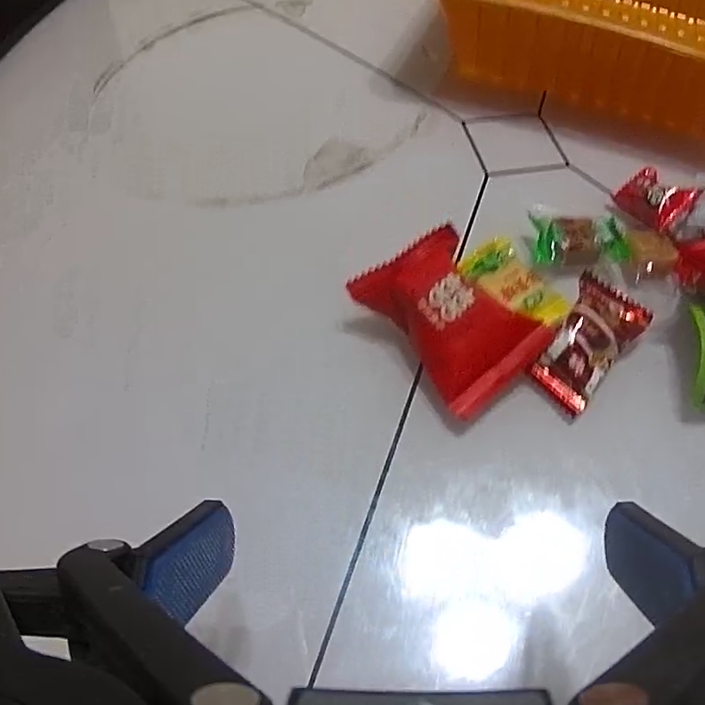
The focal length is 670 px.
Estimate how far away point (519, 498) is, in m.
0.232
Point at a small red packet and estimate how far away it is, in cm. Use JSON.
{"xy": [474, 345], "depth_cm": 24.1}
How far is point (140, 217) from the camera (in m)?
0.303
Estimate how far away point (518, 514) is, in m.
0.228
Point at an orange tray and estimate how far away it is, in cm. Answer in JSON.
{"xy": [613, 40], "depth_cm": 31.0}
